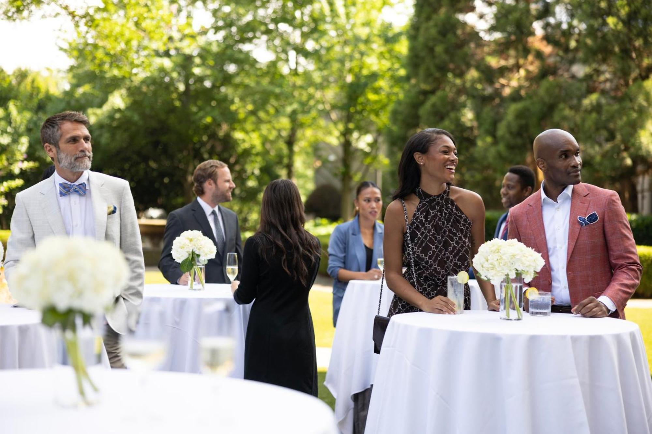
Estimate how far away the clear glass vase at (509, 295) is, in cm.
421.5
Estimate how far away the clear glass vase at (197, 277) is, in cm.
667.6
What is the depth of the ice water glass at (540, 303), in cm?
431.6
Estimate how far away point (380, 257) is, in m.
7.29
